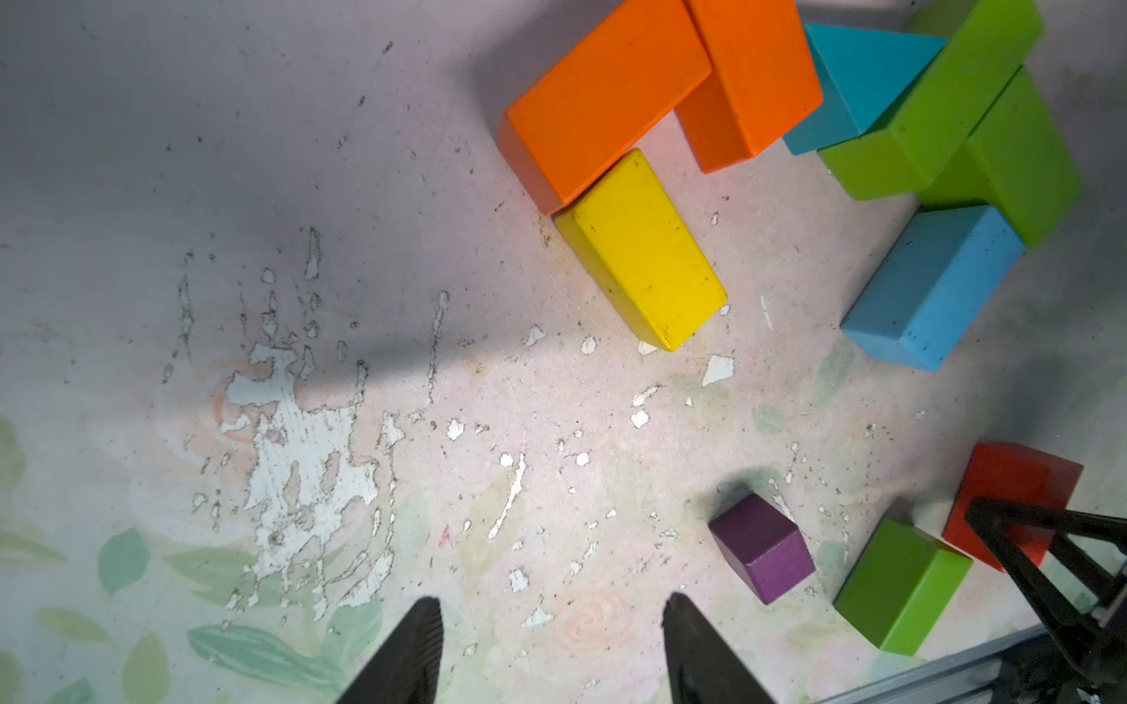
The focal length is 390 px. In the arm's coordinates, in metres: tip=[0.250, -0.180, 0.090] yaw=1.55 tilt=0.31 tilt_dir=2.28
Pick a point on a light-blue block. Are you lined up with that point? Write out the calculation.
Light-blue block: at (957, 250)
Where the gripper would land: (513, 447)
Error right in the image ≈ 0.176 m
Error up in the image ≈ 0.075 m
Image right, in the arm's axes = (cos(yaw), sin(yaw)) = (cos(1.55), sin(1.55)) = (0.021, 1.000)
Image up, in the arm's axes = (-sin(yaw), cos(yaw)) = (-1.000, 0.021)
Move = error right × image right + error up × image up = 0.176 × (0.021, 1.000) + 0.075 × (-1.000, 0.021) = (-0.071, 0.178) m
Target = tip + move = (0.250, -0.180) + (-0.071, 0.178) = (0.179, -0.002) m
Distance to move = √((-0.071)² + 0.178²) = 0.192 m
Lined up (within 0.02 m)? 0.192 ≥ 0.02, so no
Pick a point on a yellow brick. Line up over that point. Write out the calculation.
Yellow brick: at (628, 236)
Where the gripper would land: (513, 447)
Error right in the image ≈ 0.036 m
Error up in the image ≈ 0.080 m
Image right, in the arm's axes = (cos(yaw), sin(yaw)) = (cos(1.55), sin(1.55)) = (0.021, 1.000)
Image up, in the arm's axes = (-sin(yaw), cos(yaw)) = (-1.000, 0.021)
Move = error right × image right + error up × image up = 0.036 × (0.021, 1.000) + 0.080 × (-1.000, 0.021) = (-0.079, 0.038) m
Target = tip + move = (0.250, -0.180) + (-0.079, 0.038) = (0.171, -0.142) m
Distance to move = √((-0.079)² + 0.038²) = 0.088 m
Lined up already (within 0.02 m)? 0.088 ≥ 0.02, so no
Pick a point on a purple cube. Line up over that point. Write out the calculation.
Purple cube: at (757, 536)
Where the gripper would land: (513, 447)
Error right in the image ≈ 0.109 m
Error up in the image ≈ -0.044 m
Image right, in the arm's axes = (cos(yaw), sin(yaw)) = (cos(1.55), sin(1.55)) = (0.021, 1.000)
Image up, in the arm's axes = (-sin(yaw), cos(yaw)) = (-1.000, 0.021)
Move = error right × image right + error up × image up = 0.109 × (0.021, 1.000) + (-0.044) × (-1.000, 0.021) = (0.046, 0.108) m
Target = tip + move = (0.250, -0.180) + (0.046, 0.108) = (0.296, -0.072) m
Distance to move = √(0.046² + 0.108²) = 0.117 m
Lined up already (within 0.02 m)? 0.117 ≥ 0.02, so no
